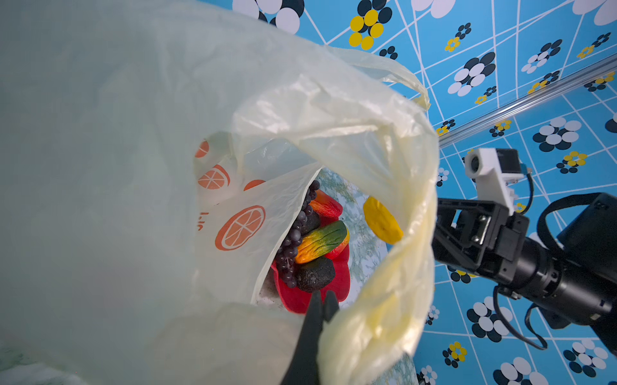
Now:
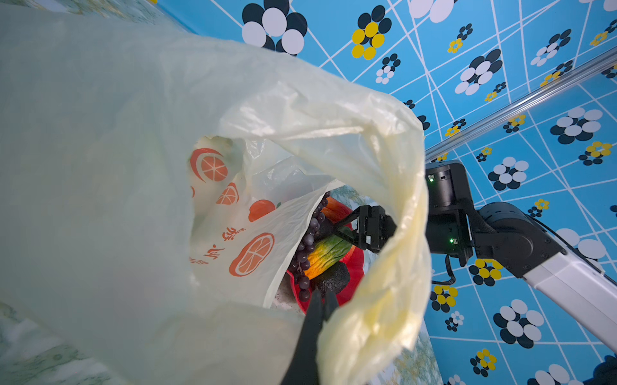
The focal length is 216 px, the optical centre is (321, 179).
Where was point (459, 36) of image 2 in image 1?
[457, 34]
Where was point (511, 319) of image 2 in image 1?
[483, 314]
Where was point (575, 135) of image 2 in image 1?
[555, 144]
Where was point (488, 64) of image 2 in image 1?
[482, 66]
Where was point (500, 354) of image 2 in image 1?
[470, 347]
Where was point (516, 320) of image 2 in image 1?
[487, 315]
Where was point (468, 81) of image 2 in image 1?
[461, 82]
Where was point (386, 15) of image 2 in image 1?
[387, 4]
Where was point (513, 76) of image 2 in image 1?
[504, 81]
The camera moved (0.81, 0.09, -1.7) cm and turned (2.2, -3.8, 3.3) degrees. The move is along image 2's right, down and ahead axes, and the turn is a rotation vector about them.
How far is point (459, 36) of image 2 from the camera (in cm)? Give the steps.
Match in image 1: (457, 34)
Lens distortion: small, but non-square pixels can throw off triangulation
Depth ≈ 57.1 cm
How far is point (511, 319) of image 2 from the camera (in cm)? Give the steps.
Match in image 1: (483, 314)
Lens distortion: small, but non-square pixels can throw off triangulation
Depth ≈ 62.6 cm
